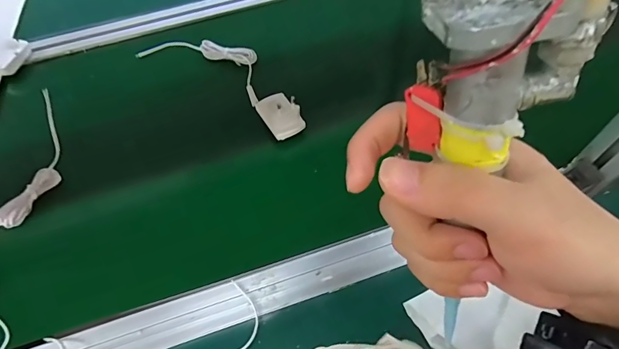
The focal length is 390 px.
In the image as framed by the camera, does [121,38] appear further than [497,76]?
Yes

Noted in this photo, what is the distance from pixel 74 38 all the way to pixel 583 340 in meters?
0.684

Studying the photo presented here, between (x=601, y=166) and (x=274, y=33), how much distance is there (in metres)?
0.419

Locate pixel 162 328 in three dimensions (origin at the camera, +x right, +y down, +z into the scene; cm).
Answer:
(-13.6, 14.2, 36.4)

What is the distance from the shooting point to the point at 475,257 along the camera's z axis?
0.172m

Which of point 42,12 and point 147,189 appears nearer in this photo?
point 147,189

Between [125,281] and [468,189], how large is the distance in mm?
411

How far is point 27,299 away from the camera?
1.201 feet

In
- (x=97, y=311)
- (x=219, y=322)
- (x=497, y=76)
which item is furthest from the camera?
(x=97, y=311)

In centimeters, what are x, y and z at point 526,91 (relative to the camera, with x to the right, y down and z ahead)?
(7.8, -3.0, 14.1)

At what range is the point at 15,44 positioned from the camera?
567mm

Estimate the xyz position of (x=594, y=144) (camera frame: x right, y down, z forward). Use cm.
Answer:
(27.9, -3.0, 38.5)

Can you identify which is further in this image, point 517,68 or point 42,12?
point 42,12

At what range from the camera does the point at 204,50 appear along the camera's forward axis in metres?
0.542

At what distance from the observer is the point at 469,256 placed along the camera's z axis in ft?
0.563

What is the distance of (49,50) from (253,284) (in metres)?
0.472

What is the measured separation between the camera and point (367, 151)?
0.181 meters

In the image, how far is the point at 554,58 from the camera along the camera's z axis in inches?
5.32

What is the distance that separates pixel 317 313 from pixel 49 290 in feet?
0.865

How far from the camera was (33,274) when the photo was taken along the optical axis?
0.382 meters

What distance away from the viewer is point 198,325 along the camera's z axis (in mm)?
360

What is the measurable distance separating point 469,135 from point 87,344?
1.232ft

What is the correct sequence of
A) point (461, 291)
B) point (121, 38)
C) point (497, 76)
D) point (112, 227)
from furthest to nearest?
1. point (121, 38)
2. point (112, 227)
3. point (461, 291)
4. point (497, 76)
